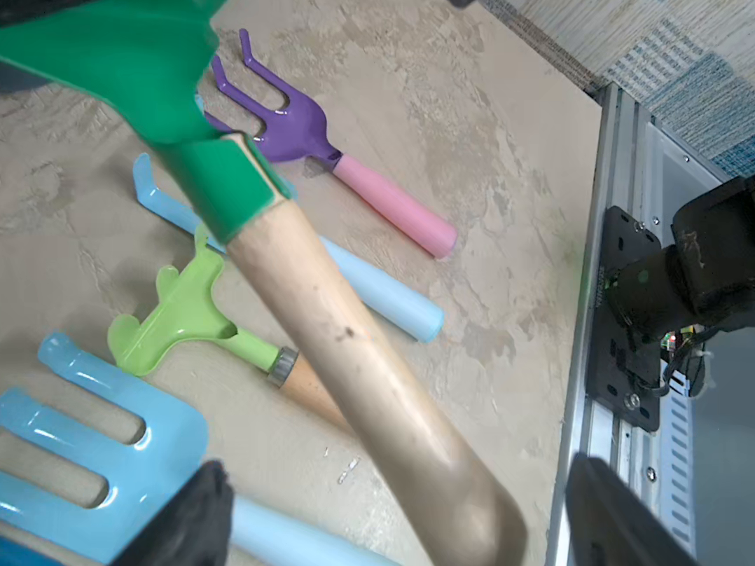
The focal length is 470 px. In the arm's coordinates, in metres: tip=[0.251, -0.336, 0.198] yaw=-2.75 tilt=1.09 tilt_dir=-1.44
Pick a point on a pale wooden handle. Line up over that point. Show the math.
Pale wooden handle: at (303, 389)
Where the gripper would land: (406, 483)
Gap right in the picture: about 0.018 m, after correcting for the viewing angle (in raw pixels, the point is left of the landing spot)
Gap up in the picture: about 0.054 m
Picture right, in the arm's axes = (cos(yaw), sin(yaw)) = (cos(-2.75), sin(-2.75)) = (-0.924, -0.382)
Picture up, in the arm's axes = (-sin(yaw), cos(yaw)) = (0.382, -0.924)
Move = gap right * picture right + gap up * picture up = 0.018 * (-0.924, -0.382) + 0.054 * (0.382, -0.924) = (0.004, -0.057) m
Goal = tip + move = (0.251, -0.336) + (0.004, -0.057) = (0.255, -0.393) m
Length of the move = sqrt(0.004^2 + (-0.057)^2) = 0.057 m
Lined up to begin with (within 0.02 m)? 0.057 >= 0.02, so no
